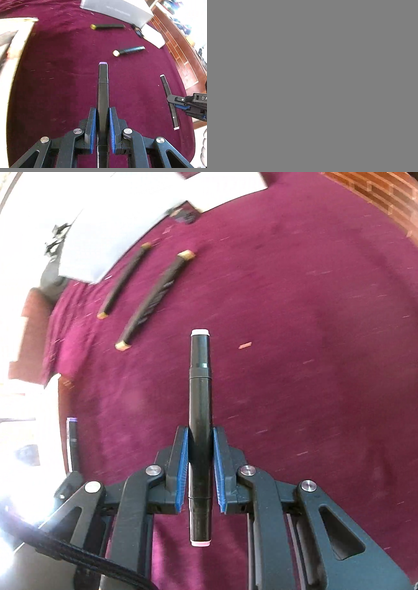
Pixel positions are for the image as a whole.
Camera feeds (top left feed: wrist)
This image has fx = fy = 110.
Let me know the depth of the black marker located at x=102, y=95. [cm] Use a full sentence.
Measured from the camera, the black marker located at x=102, y=95 is 12.6 centimetres away.

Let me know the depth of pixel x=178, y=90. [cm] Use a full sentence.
Measured from the camera, pixel x=178, y=90 is 34.8 centimetres away.

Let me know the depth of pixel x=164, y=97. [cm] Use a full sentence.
Measured from the camera, pixel x=164, y=97 is 28.3 centimetres away.

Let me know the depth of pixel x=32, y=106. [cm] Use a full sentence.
Measured from the camera, pixel x=32, y=106 is 14.0 centimetres away.

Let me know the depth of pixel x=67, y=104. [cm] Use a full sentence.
Measured from the camera, pixel x=67, y=104 is 16.6 centimetres away.

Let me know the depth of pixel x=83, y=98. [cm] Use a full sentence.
Measured from the camera, pixel x=83, y=98 is 18.4 centimetres away.

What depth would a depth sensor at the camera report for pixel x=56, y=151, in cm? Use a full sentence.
In this image, the depth of pixel x=56, y=151 is roughly 6.4 centimetres.

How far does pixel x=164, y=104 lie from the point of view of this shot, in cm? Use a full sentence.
From where the picture was taken, pixel x=164, y=104 is about 26.9 centimetres away.

